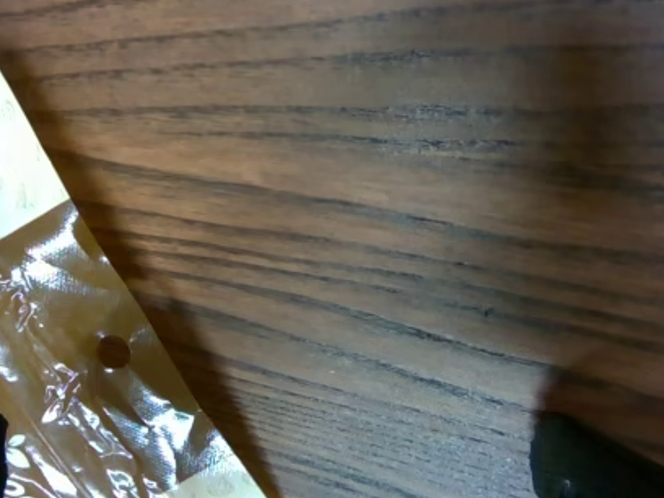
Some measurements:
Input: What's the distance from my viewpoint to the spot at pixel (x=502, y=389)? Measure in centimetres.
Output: Approximately 10 centimetres
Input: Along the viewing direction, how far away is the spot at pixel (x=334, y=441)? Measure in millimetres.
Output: Approximately 119 millimetres
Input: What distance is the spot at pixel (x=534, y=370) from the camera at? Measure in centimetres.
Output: Approximately 10 centimetres
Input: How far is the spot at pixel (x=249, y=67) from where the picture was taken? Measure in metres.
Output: Approximately 0.10 metres
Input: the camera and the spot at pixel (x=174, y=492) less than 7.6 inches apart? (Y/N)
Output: Y
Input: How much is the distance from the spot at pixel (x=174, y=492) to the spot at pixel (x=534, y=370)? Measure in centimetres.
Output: Approximately 9 centimetres
